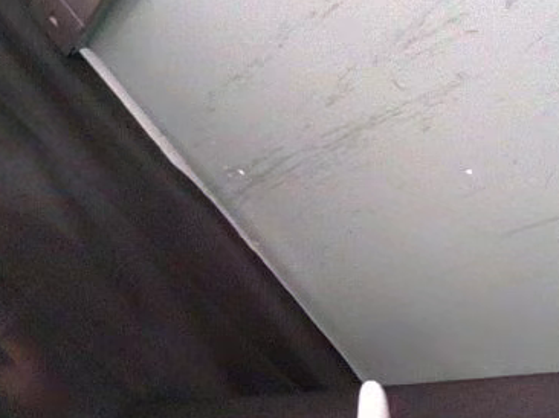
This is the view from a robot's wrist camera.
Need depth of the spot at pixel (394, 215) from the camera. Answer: 0.790 m.
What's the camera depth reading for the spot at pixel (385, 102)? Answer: 0.701 m.
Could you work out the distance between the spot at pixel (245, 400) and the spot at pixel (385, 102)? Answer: 0.371 m.
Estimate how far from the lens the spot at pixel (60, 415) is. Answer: 0.890 m.
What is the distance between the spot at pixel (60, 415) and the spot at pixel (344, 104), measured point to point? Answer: 0.626 m.
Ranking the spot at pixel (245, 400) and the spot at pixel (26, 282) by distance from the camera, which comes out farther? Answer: The spot at pixel (26, 282).
